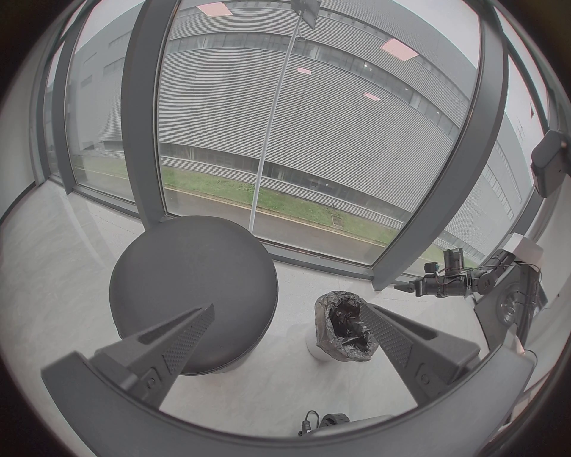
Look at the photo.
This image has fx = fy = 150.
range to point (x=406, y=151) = 53.1 centimetres
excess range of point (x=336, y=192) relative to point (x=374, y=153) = 13.3 centimetres
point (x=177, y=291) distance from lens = 19.7 centimetres
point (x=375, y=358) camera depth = 54.3 centimetres
